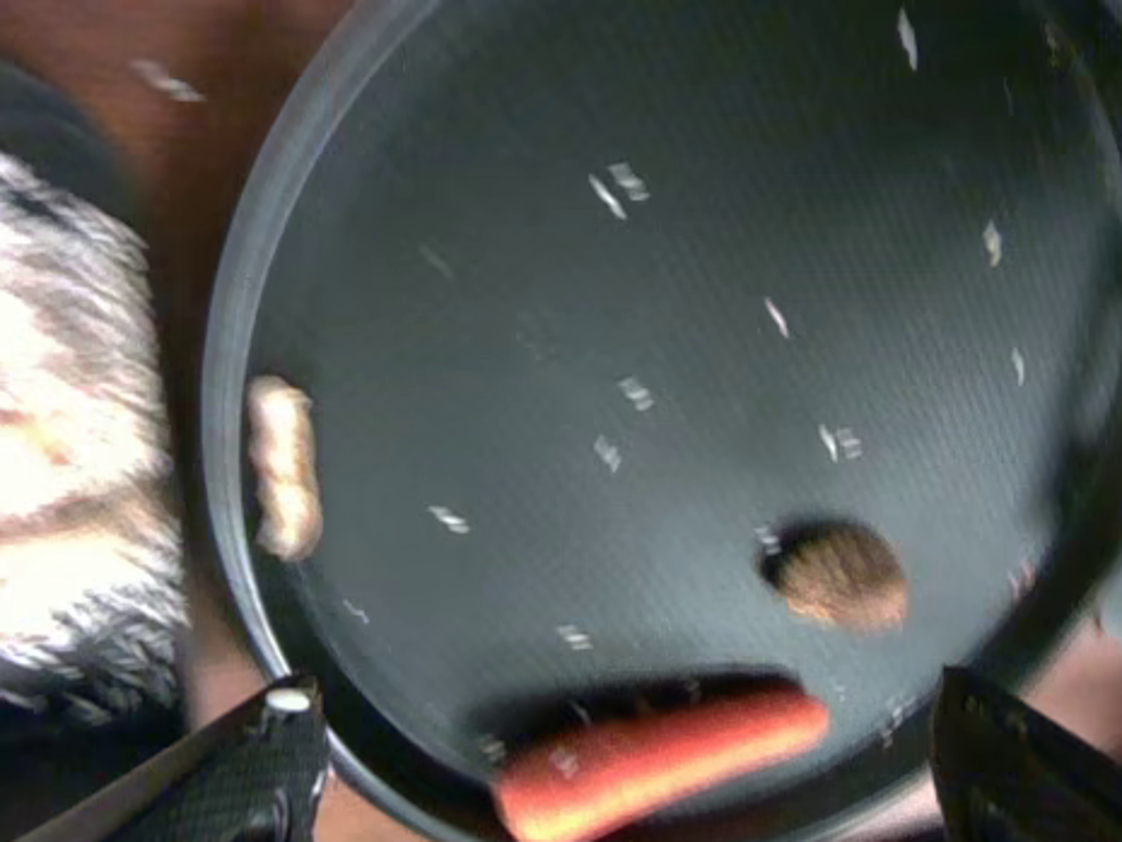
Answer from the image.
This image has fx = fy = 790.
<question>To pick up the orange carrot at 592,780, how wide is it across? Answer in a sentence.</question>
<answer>Edge to edge, the orange carrot at 592,780 spans 3.0 cm.</answer>
